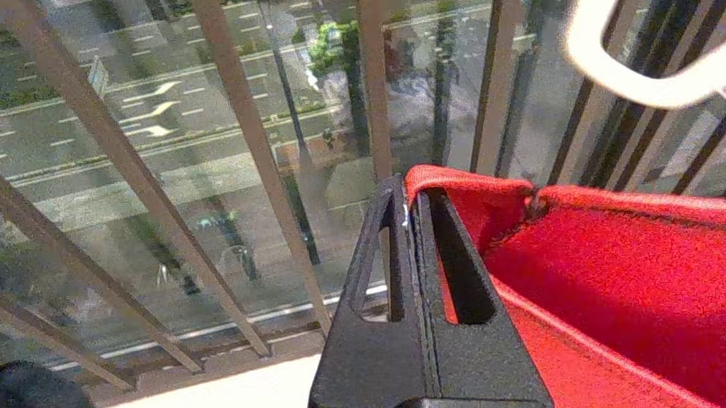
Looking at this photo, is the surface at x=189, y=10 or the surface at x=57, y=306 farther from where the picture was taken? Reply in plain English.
Probably the surface at x=57, y=306.

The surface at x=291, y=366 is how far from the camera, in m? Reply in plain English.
0.863 m.

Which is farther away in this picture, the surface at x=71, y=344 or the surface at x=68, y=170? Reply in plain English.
I think the surface at x=71, y=344.

